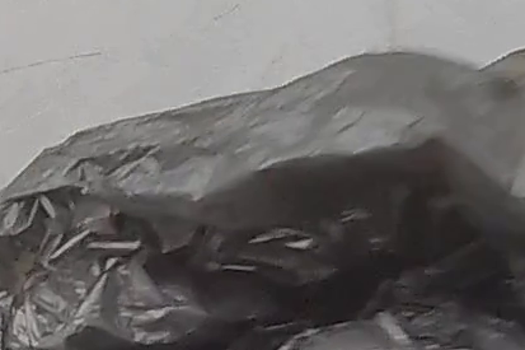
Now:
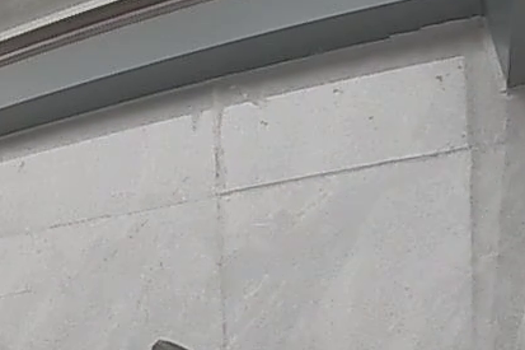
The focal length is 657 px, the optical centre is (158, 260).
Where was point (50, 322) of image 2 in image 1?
[125, 99]
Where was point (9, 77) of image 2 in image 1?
out of view
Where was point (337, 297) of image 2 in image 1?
out of view
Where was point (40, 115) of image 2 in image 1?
out of view
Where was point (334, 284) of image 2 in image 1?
out of view
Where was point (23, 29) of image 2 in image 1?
out of view
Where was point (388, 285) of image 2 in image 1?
out of view
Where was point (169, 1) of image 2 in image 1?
out of view
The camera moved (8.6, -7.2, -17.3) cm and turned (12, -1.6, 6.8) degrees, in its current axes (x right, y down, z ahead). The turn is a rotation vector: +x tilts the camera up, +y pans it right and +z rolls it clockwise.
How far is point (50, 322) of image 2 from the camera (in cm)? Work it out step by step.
In image 1: (125, 99)
Lens distortion: small
Corrected for the turn = (125, 99) rotated by (-12, 1.6, -6.8) degrees = (134, 243)
Shift in x = 134 − 50 = 84 px
Pixels from centre = 134 − 158 = -24 px
Depth = (focal length × move right − pixels from centre × move ahead) / shift = (657 × 8.6 − (-24) × (-17.3)) / 84 = (5650.2 − 415.2) / 84 = 5235 / 84 = 62.3 cm
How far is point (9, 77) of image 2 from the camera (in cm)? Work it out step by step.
In image 1: out of view, so can't triangulate
Estimated depth ≈ 68.5 cm
